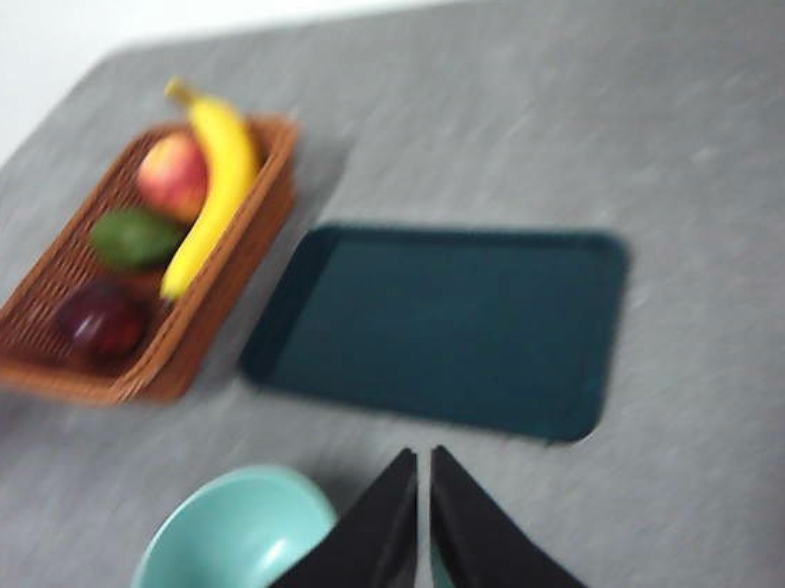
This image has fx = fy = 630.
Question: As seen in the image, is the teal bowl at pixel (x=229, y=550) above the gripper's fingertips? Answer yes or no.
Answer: No

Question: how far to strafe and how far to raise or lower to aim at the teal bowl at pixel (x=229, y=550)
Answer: Left by 11.5cm, down by 19.6cm

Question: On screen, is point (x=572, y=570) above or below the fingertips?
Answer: Below

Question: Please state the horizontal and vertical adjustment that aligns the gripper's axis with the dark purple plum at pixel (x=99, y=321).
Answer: Left by 24.6cm, down by 10.6cm

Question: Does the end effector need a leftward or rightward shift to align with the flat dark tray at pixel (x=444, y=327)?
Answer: Right

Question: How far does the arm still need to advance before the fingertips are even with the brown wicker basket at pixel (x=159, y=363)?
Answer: Approx. 28.6cm

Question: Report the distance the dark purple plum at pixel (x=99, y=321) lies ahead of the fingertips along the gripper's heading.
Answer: Approx. 34.7cm

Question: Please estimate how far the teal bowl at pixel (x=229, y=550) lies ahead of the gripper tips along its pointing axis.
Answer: Approx. 20.0cm

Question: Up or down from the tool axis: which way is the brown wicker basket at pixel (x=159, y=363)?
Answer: Down

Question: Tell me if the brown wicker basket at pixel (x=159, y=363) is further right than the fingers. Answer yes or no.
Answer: No

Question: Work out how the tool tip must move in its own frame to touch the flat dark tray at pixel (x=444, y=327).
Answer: Right by 1.7cm, down by 9.4cm, forward by 30.4cm

